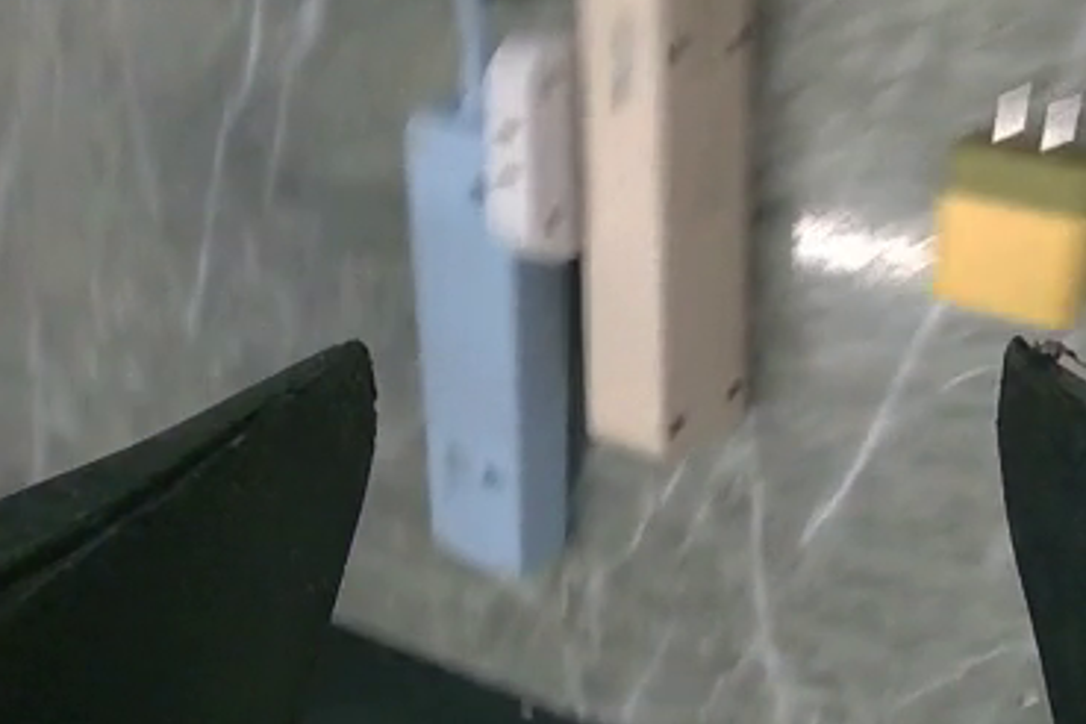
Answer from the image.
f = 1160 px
- the white plug measured length: 63 millimetres.
- range the white plug at [531, 145] to the strip at [663, 1]: 54 millimetres.
- the white plug breadth: 25 millimetres.
